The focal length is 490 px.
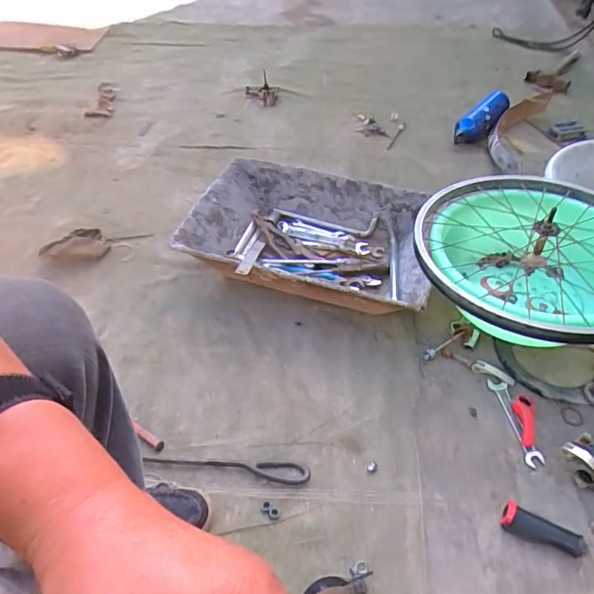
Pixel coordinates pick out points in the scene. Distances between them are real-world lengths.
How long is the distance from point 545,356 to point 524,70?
0.993 meters

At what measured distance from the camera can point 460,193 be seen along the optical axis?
902 mm

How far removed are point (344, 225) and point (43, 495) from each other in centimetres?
89.6

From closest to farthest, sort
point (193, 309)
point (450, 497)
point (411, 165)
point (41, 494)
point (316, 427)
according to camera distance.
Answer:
point (41, 494), point (450, 497), point (316, 427), point (193, 309), point (411, 165)

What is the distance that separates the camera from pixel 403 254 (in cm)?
95.5

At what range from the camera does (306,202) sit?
105.5cm

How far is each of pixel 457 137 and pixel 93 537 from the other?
45.71 inches

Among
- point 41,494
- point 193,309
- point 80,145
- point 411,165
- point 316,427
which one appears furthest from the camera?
point 80,145

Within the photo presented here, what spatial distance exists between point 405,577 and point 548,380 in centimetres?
39.5

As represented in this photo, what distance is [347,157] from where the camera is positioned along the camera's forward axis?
1199mm

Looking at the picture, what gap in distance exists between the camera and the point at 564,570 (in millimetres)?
624

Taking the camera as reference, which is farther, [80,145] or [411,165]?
[80,145]

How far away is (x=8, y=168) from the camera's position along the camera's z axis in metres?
1.251

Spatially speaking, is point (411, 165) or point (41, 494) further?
point (411, 165)

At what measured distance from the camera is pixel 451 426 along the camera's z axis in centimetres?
76.3

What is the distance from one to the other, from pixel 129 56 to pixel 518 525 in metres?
1.897

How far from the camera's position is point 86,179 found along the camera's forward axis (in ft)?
4.015

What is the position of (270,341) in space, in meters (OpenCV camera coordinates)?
(-0.049, 0.082, 0.892)

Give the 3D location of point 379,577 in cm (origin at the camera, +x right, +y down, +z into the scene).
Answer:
(10.8, 36.6, 63.7)

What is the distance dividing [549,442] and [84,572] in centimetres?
72.3

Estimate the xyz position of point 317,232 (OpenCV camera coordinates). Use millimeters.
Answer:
(44, -137, 1034)

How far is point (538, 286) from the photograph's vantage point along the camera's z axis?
0.893 meters

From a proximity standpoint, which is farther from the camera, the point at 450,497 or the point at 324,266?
the point at 324,266
